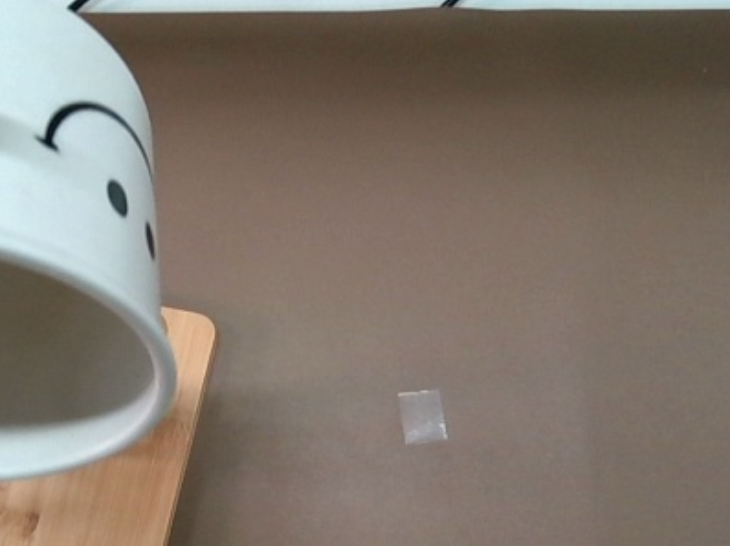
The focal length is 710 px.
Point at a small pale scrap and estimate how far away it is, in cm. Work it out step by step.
Pixel: (422, 418)
Endpoints: (419, 390), (426, 443)
Size in pixels = √((426 − 419)² + (443 − 390)²) = 53 px
Actual size ≈ 3.0 cm
Depth = focal length × actual size ÷ size in pixels = 710 × 3.0 ÷ 53 = 40.2 cm
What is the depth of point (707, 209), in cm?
43.7
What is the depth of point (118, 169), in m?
0.151
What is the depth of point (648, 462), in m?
0.394
